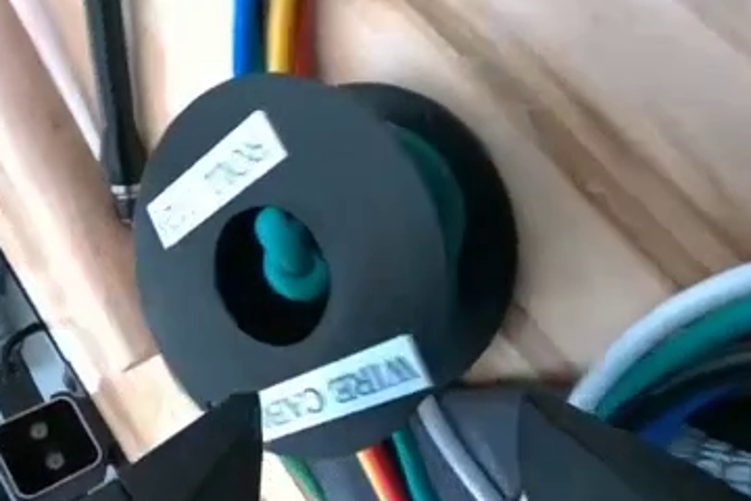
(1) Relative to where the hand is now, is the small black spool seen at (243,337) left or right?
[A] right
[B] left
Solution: B
